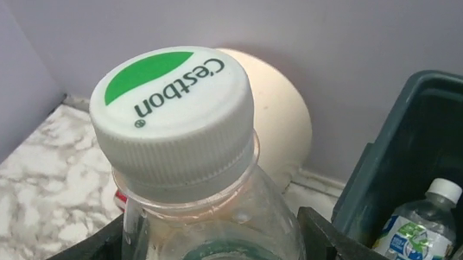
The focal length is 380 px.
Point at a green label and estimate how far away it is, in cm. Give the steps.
Location: (146, 69)
Opposite edges: (105, 91), (180, 52)
Size in the image = √((180 - 105)² + (91 - 52)²) = 85 px
True size ≈ 1.7 cm
Depth = focal length × true size / size in the image = 380 × 1.7 / 85 = 7.6 cm
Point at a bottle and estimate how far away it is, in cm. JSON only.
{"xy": [415, 242], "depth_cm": 36.3}
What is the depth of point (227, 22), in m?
0.522
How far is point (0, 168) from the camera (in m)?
0.786
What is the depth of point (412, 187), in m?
0.413
